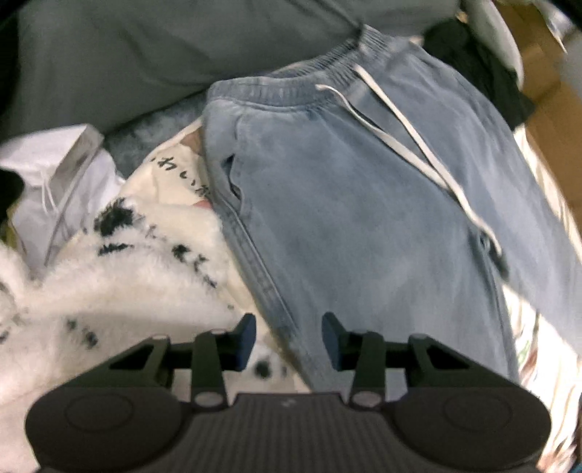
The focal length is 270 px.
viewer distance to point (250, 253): 0.223 meters
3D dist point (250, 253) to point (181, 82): 0.197 meters
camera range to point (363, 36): 0.285 meters
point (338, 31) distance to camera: 0.271 meters
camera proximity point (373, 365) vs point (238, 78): point (373, 365)
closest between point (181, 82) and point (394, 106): point (181, 82)
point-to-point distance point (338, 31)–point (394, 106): 0.134 meters
